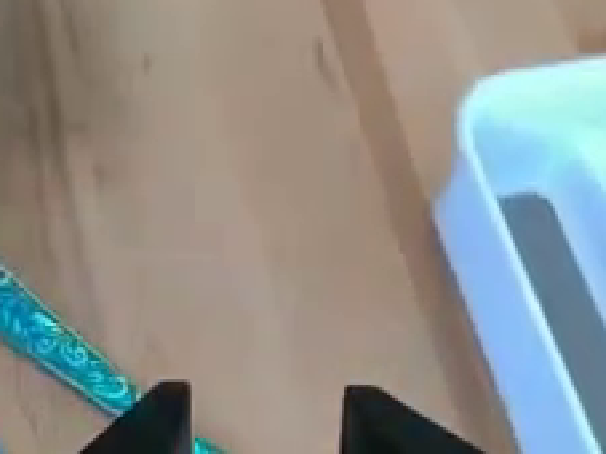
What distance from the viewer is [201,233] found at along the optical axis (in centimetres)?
25.6

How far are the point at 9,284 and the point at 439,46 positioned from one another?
167 mm

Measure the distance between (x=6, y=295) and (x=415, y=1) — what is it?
175 millimetres

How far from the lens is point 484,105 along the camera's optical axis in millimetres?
241

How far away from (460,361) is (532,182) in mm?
61

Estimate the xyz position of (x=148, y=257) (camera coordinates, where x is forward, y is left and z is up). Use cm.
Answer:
(24.8, 4.5, -0.9)

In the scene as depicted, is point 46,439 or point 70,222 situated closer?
point 46,439

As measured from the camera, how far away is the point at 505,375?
256 millimetres

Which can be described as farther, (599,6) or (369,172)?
(599,6)

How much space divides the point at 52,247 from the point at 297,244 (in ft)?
0.24

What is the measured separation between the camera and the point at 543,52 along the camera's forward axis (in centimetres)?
31.9

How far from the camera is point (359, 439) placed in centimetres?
9.5

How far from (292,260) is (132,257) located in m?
0.05

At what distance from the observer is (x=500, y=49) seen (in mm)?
315

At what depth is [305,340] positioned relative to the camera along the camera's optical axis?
0.819 feet

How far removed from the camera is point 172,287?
246 millimetres

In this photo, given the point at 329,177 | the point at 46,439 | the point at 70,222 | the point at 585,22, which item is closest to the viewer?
the point at 46,439

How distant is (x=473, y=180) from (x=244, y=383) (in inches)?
3.28

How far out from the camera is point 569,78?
24.7cm

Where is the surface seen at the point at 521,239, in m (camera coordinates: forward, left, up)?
(0.277, -0.066, -0.004)

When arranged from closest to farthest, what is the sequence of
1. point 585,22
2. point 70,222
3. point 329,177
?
point 70,222 < point 329,177 < point 585,22

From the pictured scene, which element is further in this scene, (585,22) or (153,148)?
(585,22)

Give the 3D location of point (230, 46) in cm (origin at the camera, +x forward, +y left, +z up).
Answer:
(28.8, 2.5, 5.9)
